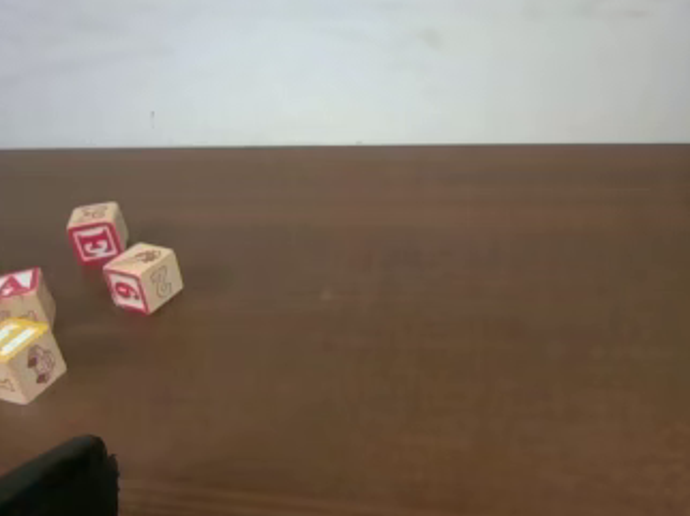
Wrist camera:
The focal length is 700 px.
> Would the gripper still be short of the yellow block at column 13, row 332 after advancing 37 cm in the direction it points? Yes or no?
No
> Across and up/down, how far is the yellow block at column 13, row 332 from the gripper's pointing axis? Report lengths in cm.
Go 22.9 cm left and 13.4 cm down.
